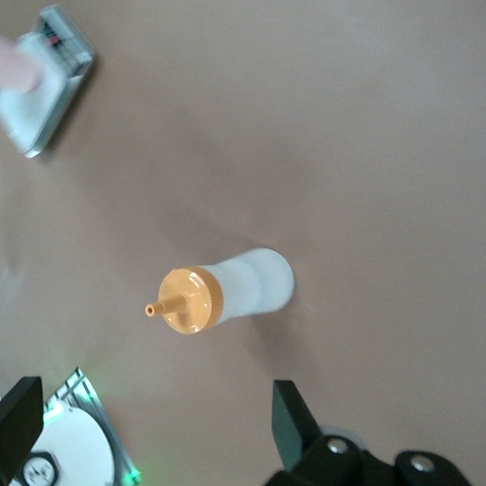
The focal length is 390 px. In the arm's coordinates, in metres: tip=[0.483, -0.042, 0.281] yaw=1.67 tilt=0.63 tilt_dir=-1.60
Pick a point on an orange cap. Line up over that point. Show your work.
Orange cap: pixel (189, 304)
Going straight down, the gripper lands at: (337, 292)
Gap right in the image ≈ -0.073 m
Gap up in the image ≈ 0.008 m (measured parallel to the ground, though from here the point appears below the landing spot)
Image right, in the arm's axes = (cos(yaw), sin(yaw)) = (cos(1.67), sin(1.67)) = (-0.099, 0.995)
Image up, in the arm's axes = (-sin(yaw), cos(yaw)) = (-0.995, -0.099)
Move = gap right × image right + gap up × image up = -0.073 × (-0.099, 0.995) + 0.008 × (-0.995, -0.099) = (-0.001, -0.073) m
Target = tip + move = (0.483, -0.042) + (-0.001, -0.073) = (0.482, -0.115) m
Length of the move = √((-0.001)² + (-0.073)²) = 0.073 m
Lined up before the move (within 0.02 m)? 0.073 ≥ 0.02, so no
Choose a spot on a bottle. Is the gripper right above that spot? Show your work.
Bottle: pixel (250, 284)
Going straight down, the gripper lands at: (337, 292)
Gap right in the image ≈ -0.056 m
Gap up in the image ≈ 0.016 m
Image right, in the arm's axes = (cos(yaw), sin(yaw)) = (cos(1.67), sin(1.67)) = (-0.099, 0.995)
Image up, in the arm's axes = (-sin(yaw), cos(yaw)) = (-0.995, -0.099)
Move = gap right × image right + gap up × image up = -0.056 × (-0.099, 0.995) + 0.016 × (-0.995, -0.099) = (-0.010, -0.057) m
Target = tip + move = (0.483, -0.042) + (-0.010, -0.057) = (0.473, -0.099) m
Length of the move = √((-0.010)² + (-0.057)²) = 0.058 m
Lined up (within 0.02 m)? 0.058 ≥ 0.02, so no
